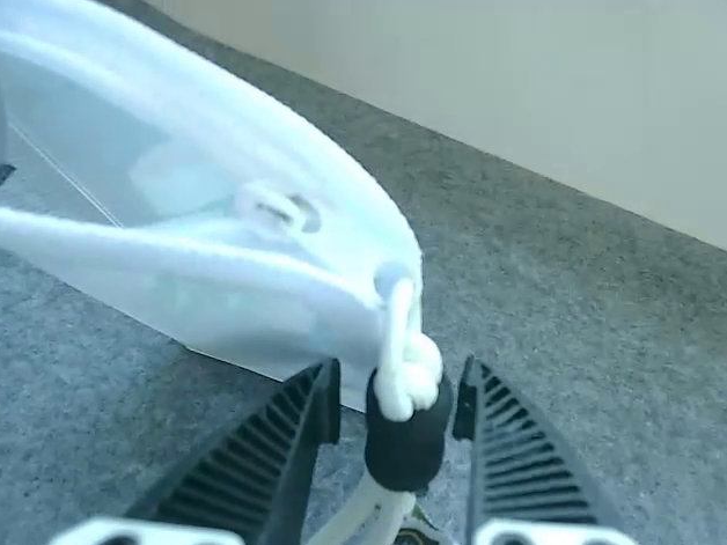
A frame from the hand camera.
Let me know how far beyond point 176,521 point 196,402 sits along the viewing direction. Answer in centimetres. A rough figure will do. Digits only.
18
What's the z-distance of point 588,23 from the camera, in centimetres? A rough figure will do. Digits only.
36
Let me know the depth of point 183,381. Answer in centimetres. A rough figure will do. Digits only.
27
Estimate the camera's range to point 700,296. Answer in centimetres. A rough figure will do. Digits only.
34
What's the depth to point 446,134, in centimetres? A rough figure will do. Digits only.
47
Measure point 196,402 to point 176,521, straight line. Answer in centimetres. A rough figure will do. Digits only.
19
